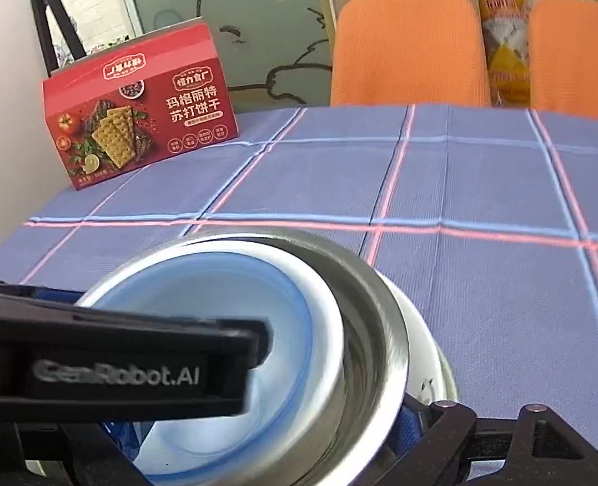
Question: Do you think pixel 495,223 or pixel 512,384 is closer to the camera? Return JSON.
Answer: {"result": "pixel 512,384"}

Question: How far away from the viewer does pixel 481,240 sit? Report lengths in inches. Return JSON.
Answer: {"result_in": 10.4}

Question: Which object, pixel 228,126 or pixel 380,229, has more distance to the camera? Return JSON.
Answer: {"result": "pixel 228,126"}

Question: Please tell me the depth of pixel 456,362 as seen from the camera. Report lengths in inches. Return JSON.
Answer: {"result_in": 7.4}

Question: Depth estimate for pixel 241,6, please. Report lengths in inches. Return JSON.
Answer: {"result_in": 54.8}

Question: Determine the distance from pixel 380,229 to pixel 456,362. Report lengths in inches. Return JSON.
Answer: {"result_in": 5.0}

